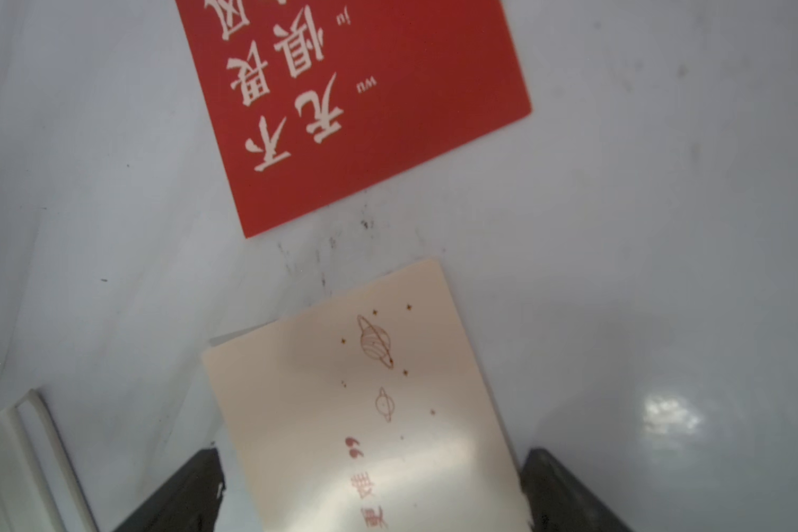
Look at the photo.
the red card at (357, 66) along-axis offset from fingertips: 55mm
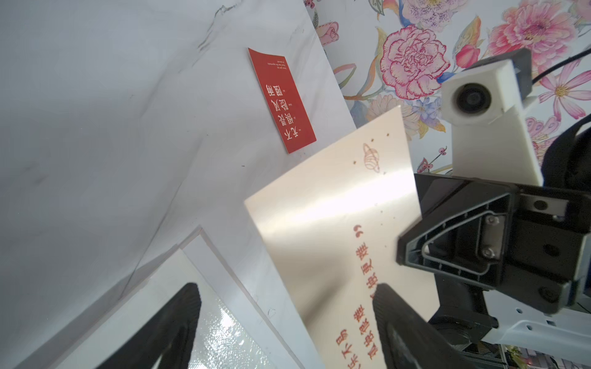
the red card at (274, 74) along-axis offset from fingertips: 287mm
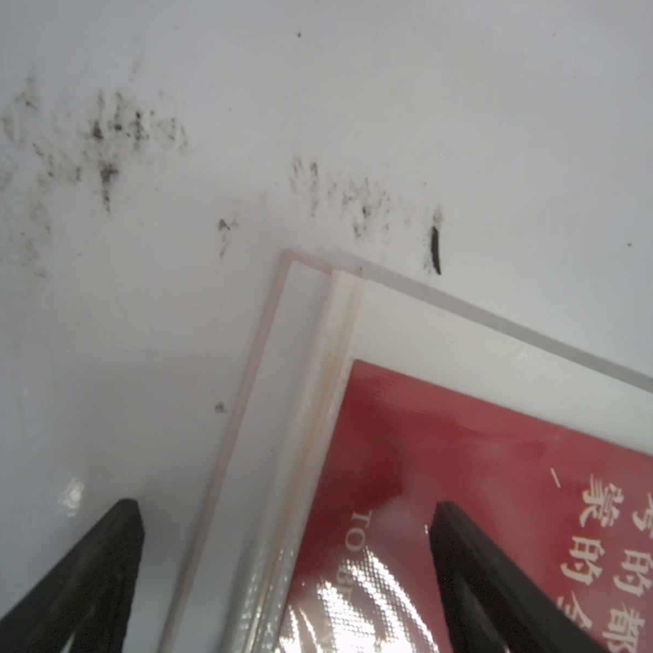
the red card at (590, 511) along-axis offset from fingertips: 20mm
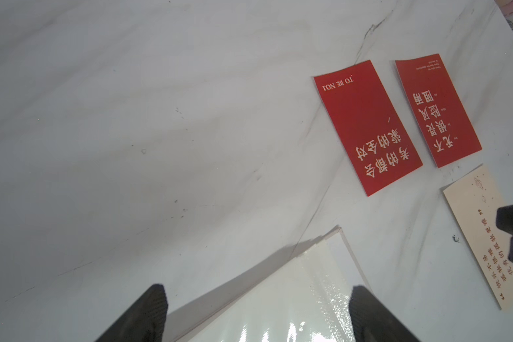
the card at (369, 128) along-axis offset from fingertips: 200mm
